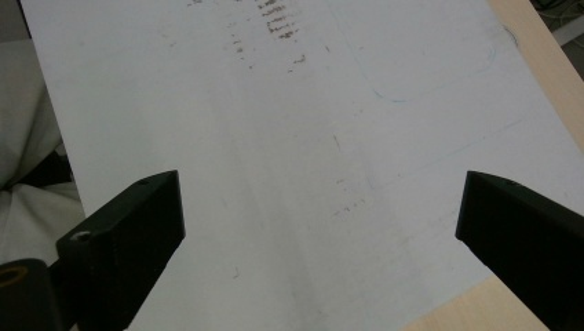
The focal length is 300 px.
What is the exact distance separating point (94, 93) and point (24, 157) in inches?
10.03

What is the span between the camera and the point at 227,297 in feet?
0.859

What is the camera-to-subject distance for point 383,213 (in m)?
0.297

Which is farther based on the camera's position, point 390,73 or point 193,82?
point 390,73

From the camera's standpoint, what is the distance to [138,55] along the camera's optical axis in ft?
0.977

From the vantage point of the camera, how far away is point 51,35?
291 millimetres

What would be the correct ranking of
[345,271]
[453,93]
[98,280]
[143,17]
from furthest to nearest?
1. [453,93]
2. [143,17]
3. [345,271]
4. [98,280]

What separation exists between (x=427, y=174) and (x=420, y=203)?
32 mm

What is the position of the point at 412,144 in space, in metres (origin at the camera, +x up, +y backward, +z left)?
(0.024, -0.318, -0.130)

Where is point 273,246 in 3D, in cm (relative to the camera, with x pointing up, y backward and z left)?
(-7.4, -27.6, 1.6)

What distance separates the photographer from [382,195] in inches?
11.83

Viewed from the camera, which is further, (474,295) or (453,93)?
(453,93)

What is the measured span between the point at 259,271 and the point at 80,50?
27.5 centimetres

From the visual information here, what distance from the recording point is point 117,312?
63 millimetres

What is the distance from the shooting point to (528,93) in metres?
0.352

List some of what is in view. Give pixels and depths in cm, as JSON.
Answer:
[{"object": "white sheet", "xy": [276, 171], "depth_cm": 29.1}]

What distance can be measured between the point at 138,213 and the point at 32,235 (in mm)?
396

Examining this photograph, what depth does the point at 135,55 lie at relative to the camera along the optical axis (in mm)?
297
